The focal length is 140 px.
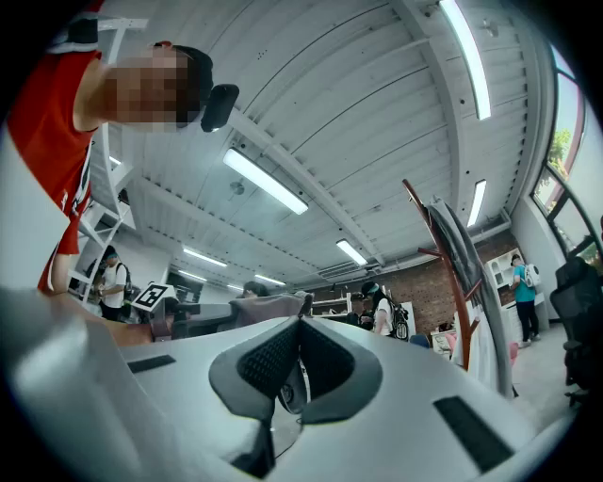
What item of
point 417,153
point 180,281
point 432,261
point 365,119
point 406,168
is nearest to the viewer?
point 365,119

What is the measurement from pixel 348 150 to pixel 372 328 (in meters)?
2.21

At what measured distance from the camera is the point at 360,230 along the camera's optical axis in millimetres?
2831

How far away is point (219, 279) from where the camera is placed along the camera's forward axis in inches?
202.75

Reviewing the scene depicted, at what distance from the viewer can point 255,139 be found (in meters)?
1.32

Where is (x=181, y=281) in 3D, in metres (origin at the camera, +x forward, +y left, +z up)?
(4.528, 4.806, -1.578)

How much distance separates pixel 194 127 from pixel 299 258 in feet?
12.27

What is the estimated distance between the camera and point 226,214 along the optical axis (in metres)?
2.63

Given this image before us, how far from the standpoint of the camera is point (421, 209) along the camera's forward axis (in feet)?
1.61

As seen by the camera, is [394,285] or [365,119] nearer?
[365,119]

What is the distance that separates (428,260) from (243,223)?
475.4 cm

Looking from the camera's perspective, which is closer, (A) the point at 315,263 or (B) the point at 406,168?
(B) the point at 406,168

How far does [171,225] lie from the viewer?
295.1cm

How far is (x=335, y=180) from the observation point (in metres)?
1.94

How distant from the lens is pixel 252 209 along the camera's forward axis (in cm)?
251.5

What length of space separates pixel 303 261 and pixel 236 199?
8.842 ft

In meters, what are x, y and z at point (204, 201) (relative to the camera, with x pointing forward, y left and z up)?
(2.336, 1.852, 0.763)
